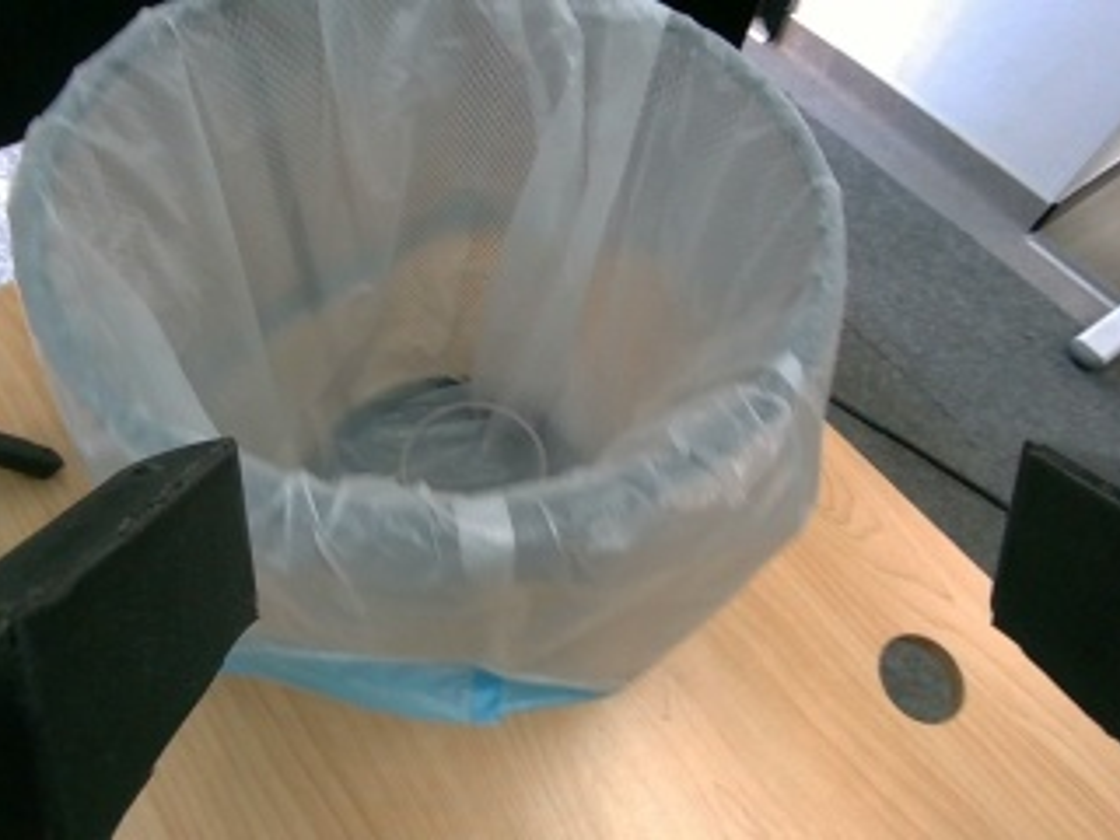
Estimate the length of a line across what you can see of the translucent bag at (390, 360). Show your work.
Real span ≈ 19.4 cm
Edge pixels: (43, 360), (831, 360)
Span in pixels = 831 − 43 = 788 px
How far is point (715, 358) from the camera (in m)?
0.26
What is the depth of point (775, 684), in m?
0.42
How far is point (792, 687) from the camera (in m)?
0.42
